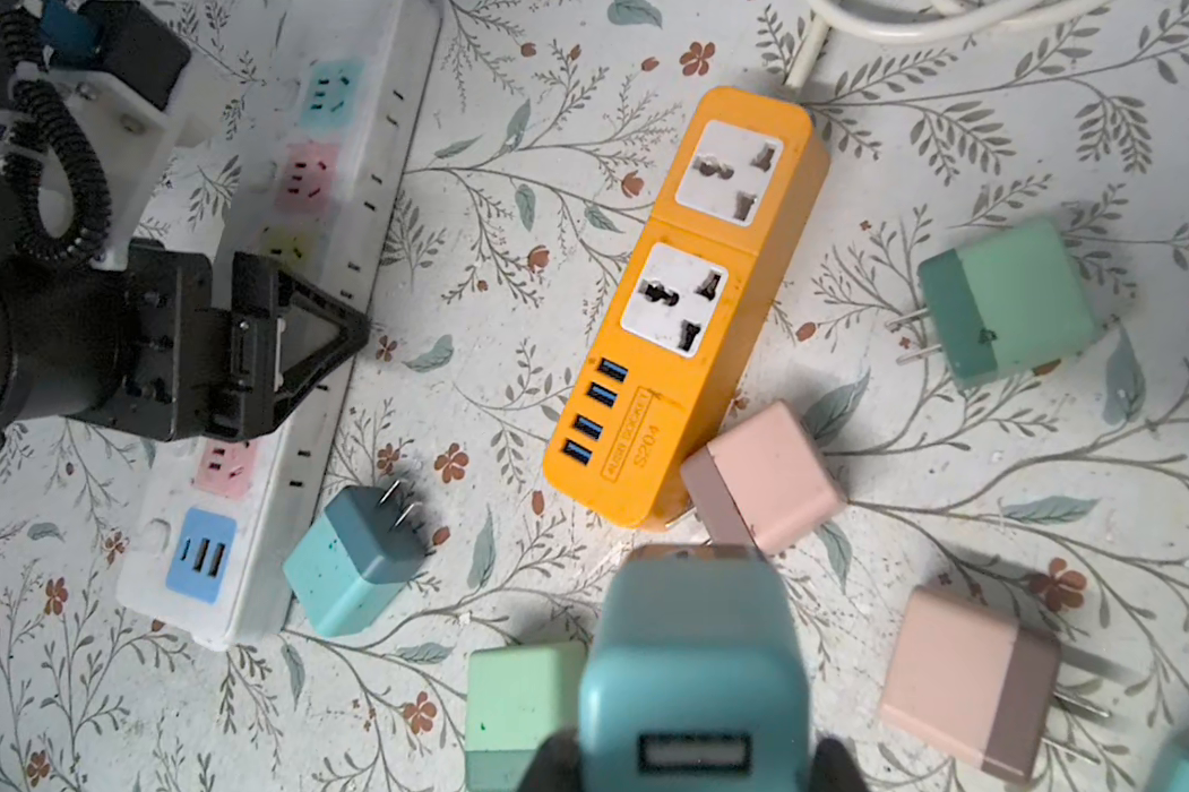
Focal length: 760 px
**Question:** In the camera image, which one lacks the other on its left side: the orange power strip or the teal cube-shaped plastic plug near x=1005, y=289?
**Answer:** The orange power strip

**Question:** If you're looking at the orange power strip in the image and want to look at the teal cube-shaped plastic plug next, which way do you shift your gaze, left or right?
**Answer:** Right

